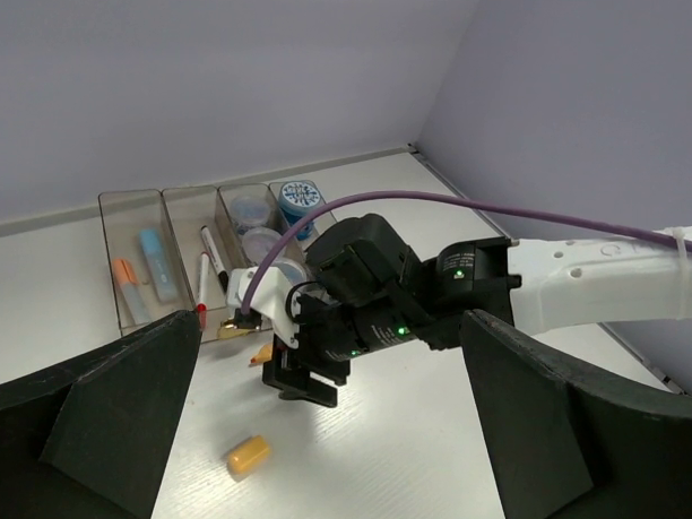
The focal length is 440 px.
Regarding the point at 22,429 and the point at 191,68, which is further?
the point at 191,68

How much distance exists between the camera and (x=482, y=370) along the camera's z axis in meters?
0.129

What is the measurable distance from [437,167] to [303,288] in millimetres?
687

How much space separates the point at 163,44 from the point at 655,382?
2.903 ft

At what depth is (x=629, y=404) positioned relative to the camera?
0.067 metres

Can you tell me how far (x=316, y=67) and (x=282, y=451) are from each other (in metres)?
0.586

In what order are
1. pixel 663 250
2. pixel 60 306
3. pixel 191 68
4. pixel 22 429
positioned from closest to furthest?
1. pixel 22 429
2. pixel 663 250
3. pixel 60 306
4. pixel 191 68

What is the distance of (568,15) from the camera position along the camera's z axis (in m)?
0.727

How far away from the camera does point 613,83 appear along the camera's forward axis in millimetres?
702

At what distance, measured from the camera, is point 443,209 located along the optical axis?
2.890 ft

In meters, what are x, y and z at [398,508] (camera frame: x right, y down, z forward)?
(0.057, 0.267, 0.465)

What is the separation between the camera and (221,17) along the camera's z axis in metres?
0.585

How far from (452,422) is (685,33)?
623mm

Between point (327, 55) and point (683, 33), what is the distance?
20.20 inches

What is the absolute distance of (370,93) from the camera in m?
0.851

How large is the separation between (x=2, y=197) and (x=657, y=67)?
3.067 feet

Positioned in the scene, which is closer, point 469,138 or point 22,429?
point 22,429

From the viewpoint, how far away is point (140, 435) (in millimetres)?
109

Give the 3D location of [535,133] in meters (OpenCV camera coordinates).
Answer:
(0.353, -0.234, 0.825)

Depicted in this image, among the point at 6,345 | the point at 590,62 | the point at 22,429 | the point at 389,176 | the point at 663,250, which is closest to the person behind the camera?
the point at 22,429

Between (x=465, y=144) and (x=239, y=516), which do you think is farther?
(x=465, y=144)

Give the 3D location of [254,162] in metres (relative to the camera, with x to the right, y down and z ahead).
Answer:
(-0.163, -0.175, 0.800)

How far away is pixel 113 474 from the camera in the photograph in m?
0.096
